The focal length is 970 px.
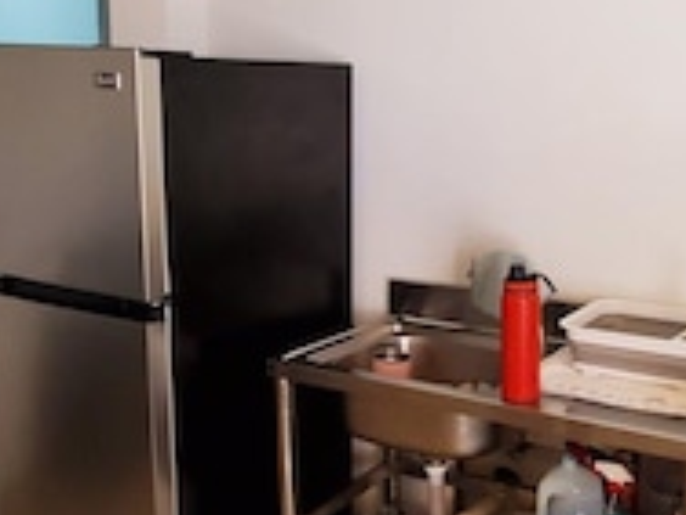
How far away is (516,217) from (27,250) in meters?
1.04

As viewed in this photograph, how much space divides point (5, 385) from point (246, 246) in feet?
2.02

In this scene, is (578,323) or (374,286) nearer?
(578,323)

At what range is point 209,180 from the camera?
199cm

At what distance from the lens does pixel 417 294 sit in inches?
93.0

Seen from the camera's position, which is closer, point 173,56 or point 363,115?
point 173,56

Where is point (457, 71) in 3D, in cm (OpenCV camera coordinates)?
(28, -43, 223)

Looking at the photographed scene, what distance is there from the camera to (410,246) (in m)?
2.38

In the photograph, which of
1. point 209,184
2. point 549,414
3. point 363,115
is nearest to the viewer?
point 549,414

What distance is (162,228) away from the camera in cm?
191

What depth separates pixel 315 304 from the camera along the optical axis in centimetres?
233

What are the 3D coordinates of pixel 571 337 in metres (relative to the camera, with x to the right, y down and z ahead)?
(0.45, 0.16, 1.83)

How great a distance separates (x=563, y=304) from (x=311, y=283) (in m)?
0.59

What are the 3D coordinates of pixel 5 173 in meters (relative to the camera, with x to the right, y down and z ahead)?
(-0.66, -0.17, 2.11)

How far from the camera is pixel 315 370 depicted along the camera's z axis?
1989 mm

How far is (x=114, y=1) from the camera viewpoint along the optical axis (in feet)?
8.36

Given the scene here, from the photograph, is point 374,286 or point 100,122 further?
point 374,286

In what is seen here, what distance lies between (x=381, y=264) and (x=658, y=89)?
0.83 meters

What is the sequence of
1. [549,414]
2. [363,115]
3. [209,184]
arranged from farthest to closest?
[363,115], [209,184], [549,414]

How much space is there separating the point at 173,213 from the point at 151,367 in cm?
30

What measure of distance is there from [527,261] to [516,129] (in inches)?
11.9

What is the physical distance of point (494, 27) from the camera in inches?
84.9

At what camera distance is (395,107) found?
7.67ft
